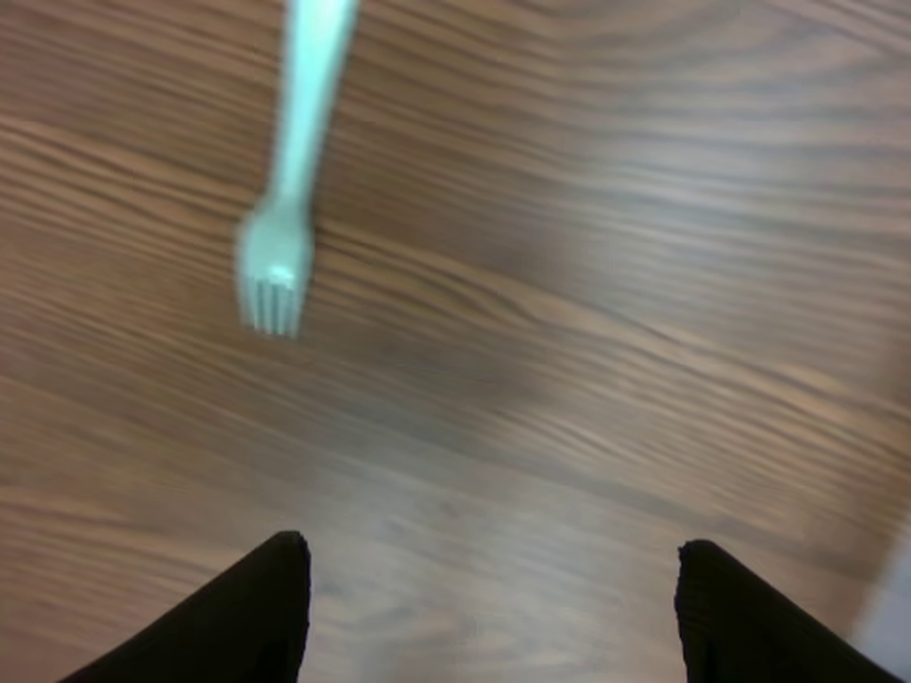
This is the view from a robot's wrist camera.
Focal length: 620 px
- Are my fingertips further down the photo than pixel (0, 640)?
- No.
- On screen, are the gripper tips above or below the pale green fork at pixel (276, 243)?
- Below.
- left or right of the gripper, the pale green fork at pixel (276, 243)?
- Left.
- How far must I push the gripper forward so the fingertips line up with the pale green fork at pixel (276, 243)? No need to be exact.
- 16 cm.
